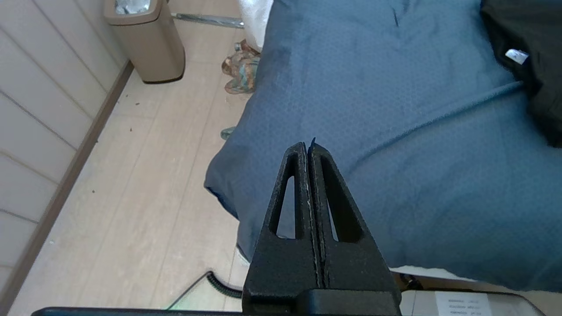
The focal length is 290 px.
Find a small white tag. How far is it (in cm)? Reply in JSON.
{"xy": [518, 55], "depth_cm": 35.3}
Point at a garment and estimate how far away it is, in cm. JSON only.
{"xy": [521, 21], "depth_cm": 39.2}
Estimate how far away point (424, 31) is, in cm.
40.4
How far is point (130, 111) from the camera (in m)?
1.156
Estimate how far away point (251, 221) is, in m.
0.412
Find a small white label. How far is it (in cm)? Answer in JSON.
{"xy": [457, 303], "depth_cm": 55.7}
